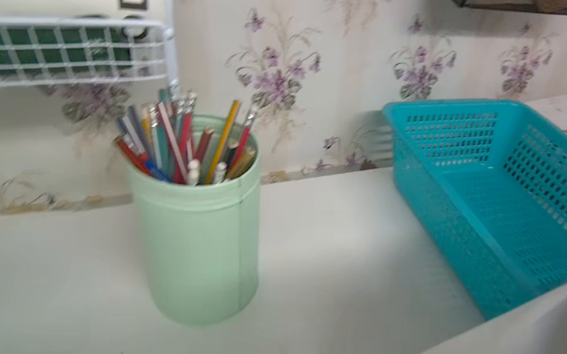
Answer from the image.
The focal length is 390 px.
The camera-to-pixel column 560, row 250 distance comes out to 0.474 m.
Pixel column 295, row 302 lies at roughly 0.408 m from the camera.
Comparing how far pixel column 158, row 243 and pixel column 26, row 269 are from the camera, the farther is pixel column 26, row 269.
